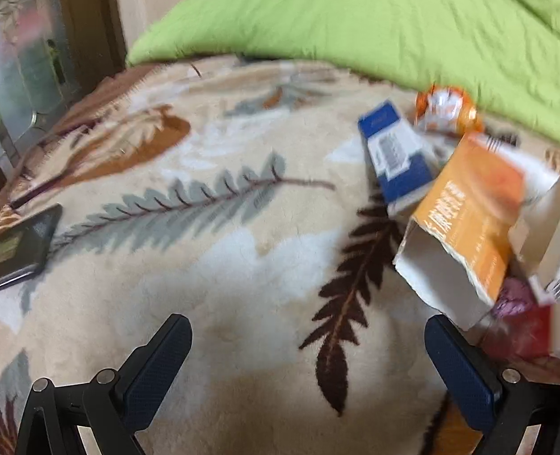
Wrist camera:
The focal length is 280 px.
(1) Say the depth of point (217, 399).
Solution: Point (217, 399) sits about 10 centimeters away.
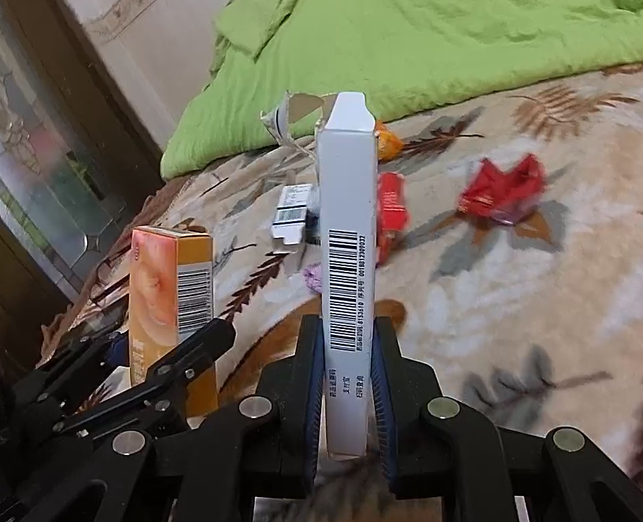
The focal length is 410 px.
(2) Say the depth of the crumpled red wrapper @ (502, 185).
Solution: The crumpled red wrapper @ (502, 185) sits about 31 centimeters away.
